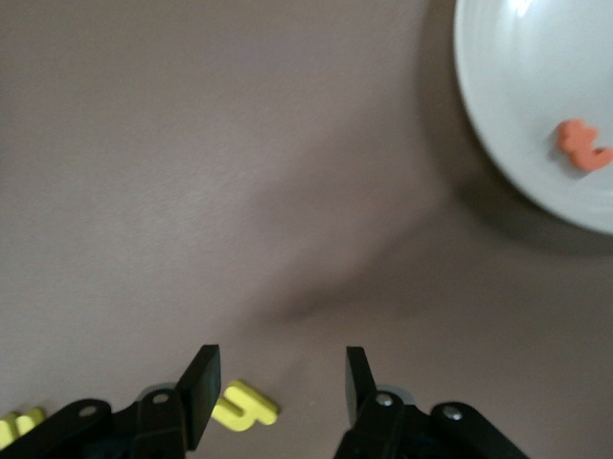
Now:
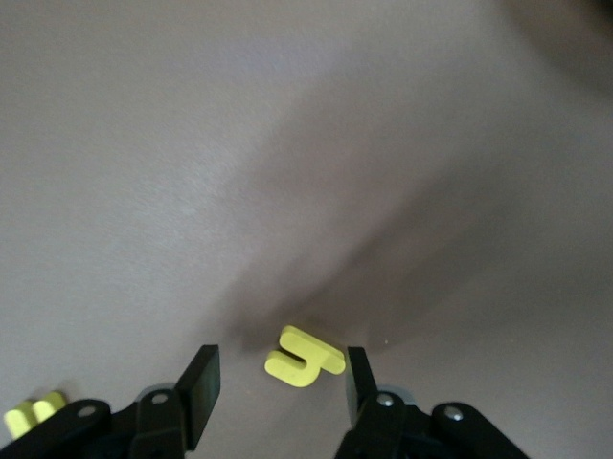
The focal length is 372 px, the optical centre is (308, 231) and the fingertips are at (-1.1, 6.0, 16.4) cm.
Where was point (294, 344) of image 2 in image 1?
[236, 396]
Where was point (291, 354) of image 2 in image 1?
[233, 404]
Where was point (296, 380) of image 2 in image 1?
[234, 425]
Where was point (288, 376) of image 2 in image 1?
[229, 421]
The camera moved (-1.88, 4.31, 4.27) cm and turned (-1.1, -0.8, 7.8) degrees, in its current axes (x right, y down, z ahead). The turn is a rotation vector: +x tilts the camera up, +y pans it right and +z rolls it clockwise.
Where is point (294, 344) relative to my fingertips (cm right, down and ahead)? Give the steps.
Same point in image 1: (236, 396)
Lens distortion: small
Corrected for the turn = (236, 396) rotated by (1.1, 0.8, -7.8) degrees = (264, 395)
Disparity in y = 395 - 344 = 51 px
Pixels from centre = 395 - 231 = 164 px
Depth = (focal length * move down - pixels from centre * move ahead) / disparity = (372 * 4.31 - 164 * 4.27) / 51 = (1603.32 - 700.28) / 51 = 903.04 / 51 = 17.7 cm
Right of the camera = (x - centre x) * depth / focal length = (294 - 308) * 17.7 / 372 = -0.7 cm
Down from the camera = (y - centre y) * depth / focal length = (344 - 231) * 17.7 / 372 = 5.4 cm
From the fingertips = (right, down, depth) - fingertips = (-0.7, 5.4, 17.7) - (-1.1, 6.0, 16.4) = (0.4, -0.6, 1.3) cm
Between the fingers? maybe
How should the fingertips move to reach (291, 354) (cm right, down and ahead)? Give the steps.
Same point in image 1: (233, 404)
Lens distortion: small
Corrected for the turn = (233, 404) rotated by (1.1, 0.8, -7.8) degrees = (262, 403)
Disparity in y = 403 - 354 = 49 px
Pixels from centre = 403 - 231 = 172 px
Depth = (focal length * move down - pixels from centre * move ahead) / disparity = (372 * 4.31 - 172 * 4.27) / 49 = (1603.32 - 734.44) / 49 = 868.88 / 49 = 17.7 cm
Right of the camera = (x - centre x) * depth / focal length = (291 - 308) * 17.7 / 372 = -0.8 cm
Down from the camera = (y - centre y) * depth / focal length = (354 - 231) * 17.7 / 372 = 5.9 cm
From the fingertips = (right, down, depth) - fingertips = (-0.8, 5.9, 17.7) - (-1.1, 6.0, 16.4) = (0.3, -0.1, 1.3) cm
Between the fingers? maybe
